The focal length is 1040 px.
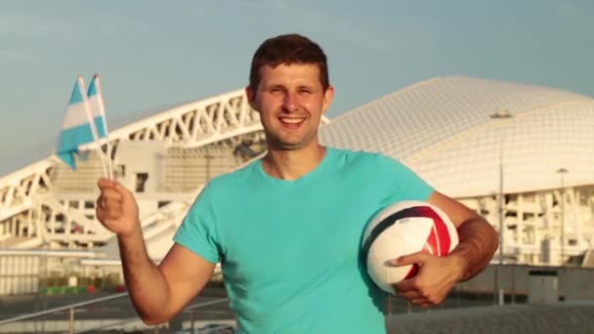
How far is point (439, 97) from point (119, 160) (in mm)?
21598

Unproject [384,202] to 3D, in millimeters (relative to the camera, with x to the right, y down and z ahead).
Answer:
(258, 105, 3074)

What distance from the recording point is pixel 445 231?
117 inches

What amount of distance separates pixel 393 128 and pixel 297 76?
6171cm

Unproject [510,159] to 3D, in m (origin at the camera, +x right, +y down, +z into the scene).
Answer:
(12.20, -0.42, 59.59)

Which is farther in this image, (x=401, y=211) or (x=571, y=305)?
(x=571, y=305)

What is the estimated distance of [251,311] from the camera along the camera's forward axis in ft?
9.95

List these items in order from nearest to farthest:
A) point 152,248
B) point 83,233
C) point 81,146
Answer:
point 81,146 < point 152,248 < point 83,233

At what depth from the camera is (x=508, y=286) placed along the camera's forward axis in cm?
2783

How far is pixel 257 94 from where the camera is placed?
10.3ft

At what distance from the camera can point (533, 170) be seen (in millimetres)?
59281

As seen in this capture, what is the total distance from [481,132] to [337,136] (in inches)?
425

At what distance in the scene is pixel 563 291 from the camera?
998 inches

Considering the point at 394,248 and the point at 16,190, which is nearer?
the point at 394,248

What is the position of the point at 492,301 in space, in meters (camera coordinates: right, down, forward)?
(4.47, 3.06, 23.78)

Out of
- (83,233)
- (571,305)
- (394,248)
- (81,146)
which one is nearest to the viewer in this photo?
(394,248)

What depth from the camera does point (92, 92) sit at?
3541 mm

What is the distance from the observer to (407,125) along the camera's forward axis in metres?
64.2

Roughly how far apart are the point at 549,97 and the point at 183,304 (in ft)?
216

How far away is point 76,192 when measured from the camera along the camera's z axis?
67.8 m

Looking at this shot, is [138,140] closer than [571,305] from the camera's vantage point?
No

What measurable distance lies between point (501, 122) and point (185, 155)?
2180 centimetres

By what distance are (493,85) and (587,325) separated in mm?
59282
